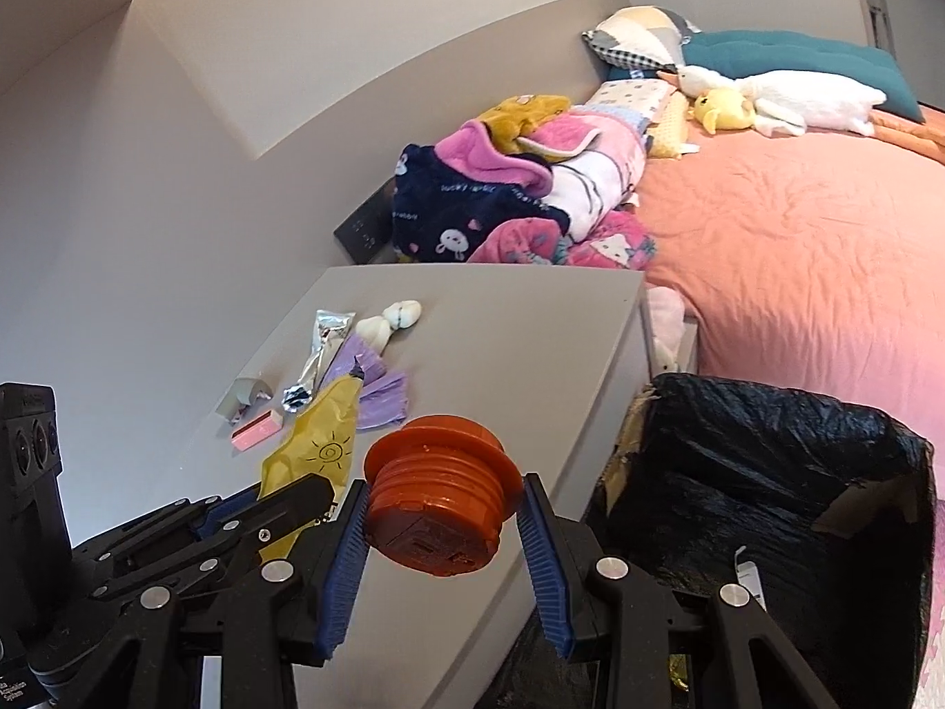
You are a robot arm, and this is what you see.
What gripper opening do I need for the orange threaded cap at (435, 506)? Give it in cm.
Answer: 4.1 centimeters.
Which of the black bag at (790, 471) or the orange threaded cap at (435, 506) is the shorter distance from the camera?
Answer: The orange threaded cap.
